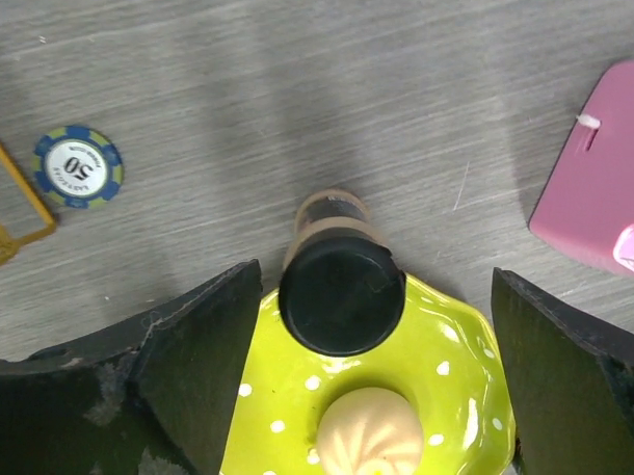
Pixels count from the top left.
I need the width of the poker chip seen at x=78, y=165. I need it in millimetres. 41 millimetres.
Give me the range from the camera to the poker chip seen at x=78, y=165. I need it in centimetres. 21.6 centimetres.
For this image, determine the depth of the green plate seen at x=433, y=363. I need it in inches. 10.3 inches.
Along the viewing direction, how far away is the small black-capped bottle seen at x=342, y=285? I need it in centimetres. 14.0 centimetres.
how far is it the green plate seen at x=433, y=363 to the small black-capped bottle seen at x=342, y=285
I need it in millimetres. 143 millimetres.
